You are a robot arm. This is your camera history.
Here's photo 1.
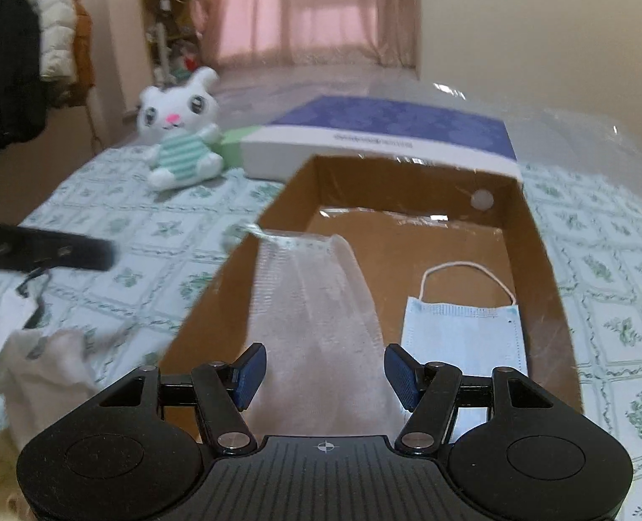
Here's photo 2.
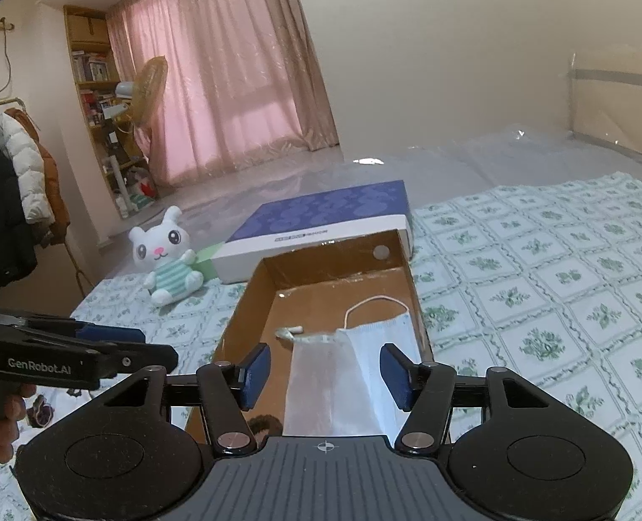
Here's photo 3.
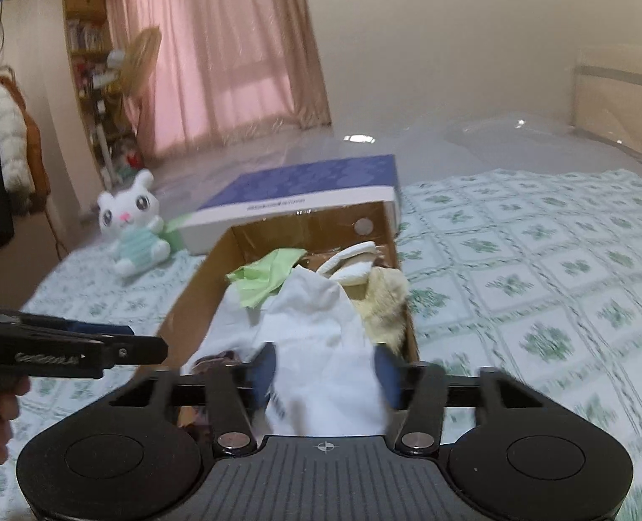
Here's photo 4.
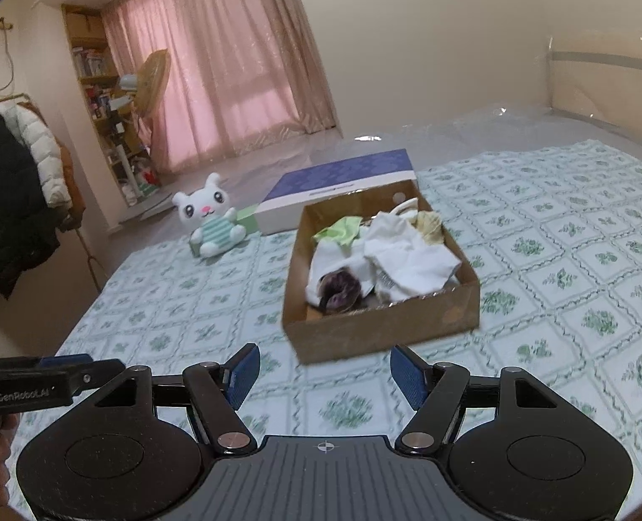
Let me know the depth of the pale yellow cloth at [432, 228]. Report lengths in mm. Around 411 mm.
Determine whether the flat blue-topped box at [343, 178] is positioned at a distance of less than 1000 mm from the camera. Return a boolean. True
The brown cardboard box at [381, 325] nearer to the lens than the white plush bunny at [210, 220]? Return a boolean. True
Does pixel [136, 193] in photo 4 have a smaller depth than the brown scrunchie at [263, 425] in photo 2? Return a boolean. False
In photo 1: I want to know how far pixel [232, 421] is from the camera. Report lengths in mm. Around 67 mm.
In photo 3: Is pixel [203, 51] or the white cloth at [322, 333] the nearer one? The white cloth at [322, 333].
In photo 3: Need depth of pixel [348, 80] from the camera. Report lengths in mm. Around 1108 mm.
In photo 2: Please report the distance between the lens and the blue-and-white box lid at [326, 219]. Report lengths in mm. Around 570 mm.
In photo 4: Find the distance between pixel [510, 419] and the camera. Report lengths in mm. Around 60 mm.
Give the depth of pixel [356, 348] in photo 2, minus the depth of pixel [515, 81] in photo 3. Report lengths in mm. -690 mm.
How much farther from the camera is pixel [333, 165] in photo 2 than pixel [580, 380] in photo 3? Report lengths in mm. 1105 mm.
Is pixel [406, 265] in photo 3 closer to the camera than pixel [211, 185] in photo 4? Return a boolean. True
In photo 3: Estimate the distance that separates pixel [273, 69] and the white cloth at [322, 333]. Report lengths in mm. Around 1977 mm.
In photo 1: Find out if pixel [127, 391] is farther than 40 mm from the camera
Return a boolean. True
